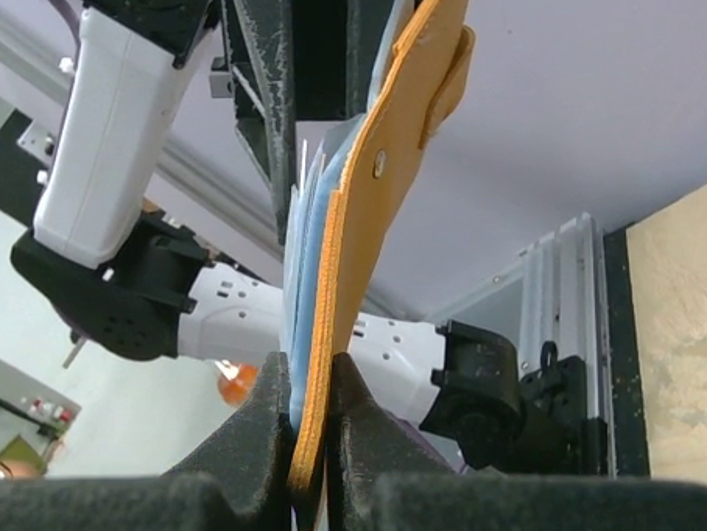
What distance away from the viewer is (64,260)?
16.14 inches

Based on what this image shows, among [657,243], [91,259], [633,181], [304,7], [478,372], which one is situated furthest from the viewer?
[633,181]

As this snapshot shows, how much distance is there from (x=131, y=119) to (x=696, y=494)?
356 mm

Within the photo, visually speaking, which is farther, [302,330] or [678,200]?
[678,200]

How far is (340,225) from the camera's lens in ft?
0.39

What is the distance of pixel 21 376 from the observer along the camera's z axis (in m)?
2.44

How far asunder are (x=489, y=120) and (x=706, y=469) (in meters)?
0.38

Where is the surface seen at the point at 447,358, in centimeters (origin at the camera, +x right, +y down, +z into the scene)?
(7.0, 7.0, 46.2)

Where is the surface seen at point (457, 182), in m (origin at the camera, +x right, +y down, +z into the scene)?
(0.116, -0.093, 0.706)

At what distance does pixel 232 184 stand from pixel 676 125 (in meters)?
0.49

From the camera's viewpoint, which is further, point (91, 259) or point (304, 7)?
point (91, 259)

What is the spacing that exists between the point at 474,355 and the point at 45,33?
0.59 metres

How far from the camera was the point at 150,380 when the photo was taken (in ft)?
9.00

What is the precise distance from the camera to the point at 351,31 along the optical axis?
0.602 feet

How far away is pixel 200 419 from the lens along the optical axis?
110.03 inches

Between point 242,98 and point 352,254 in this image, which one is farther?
point 242,98

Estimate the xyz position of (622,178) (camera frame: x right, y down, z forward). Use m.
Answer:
(0.277, -0.090, 0.653)

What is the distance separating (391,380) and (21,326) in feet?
8.29

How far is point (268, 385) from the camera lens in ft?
0.38

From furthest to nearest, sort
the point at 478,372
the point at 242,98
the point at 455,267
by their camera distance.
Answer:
the point at 455,267, the point at 478,372, the point at 242,98

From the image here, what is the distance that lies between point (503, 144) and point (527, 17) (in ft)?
0.43

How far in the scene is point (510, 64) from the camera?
1.958 feet

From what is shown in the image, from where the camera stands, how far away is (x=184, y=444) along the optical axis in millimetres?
2708
